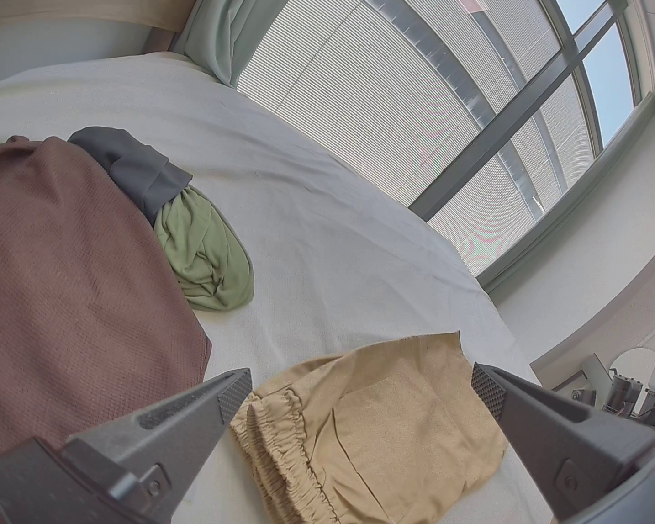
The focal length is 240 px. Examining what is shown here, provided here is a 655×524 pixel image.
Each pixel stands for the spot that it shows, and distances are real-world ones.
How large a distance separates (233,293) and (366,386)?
17.1cm

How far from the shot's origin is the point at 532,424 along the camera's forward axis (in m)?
0.04

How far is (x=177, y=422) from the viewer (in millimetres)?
50

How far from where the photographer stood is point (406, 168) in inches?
51.58

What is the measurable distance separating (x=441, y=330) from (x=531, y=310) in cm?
172.7

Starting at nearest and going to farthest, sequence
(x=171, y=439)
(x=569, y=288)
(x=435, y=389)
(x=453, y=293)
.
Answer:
1. (x=171, y=439)
2. (x=435, y=389)
3. (x=453, y=293)
4. (x=569, y=288)

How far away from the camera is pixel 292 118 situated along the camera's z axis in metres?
1.03

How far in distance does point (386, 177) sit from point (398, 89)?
0.51 meters

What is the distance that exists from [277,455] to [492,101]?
174.5 centimetres

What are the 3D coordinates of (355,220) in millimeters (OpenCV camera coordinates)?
(72, -110, 616)

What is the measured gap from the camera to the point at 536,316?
144.8 centimetres

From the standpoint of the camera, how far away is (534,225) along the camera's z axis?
150.9 centimetres

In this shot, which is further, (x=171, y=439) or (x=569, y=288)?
(x=569, y=288)

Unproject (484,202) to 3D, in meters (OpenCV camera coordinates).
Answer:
(1.087, -0.417, 1.405)

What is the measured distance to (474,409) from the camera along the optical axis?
0.35 m

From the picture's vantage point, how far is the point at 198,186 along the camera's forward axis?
0.32m

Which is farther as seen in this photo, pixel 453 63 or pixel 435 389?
pixel 453 63

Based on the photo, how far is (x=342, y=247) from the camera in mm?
471

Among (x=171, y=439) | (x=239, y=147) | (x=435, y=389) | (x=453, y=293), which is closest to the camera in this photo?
(x=171, y=439)

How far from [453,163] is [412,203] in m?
0.39

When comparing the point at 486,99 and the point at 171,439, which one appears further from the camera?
the point at 486,99

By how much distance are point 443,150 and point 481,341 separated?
1154mm

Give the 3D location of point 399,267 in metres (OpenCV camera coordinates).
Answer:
(0.183, 0.016, 0.586)
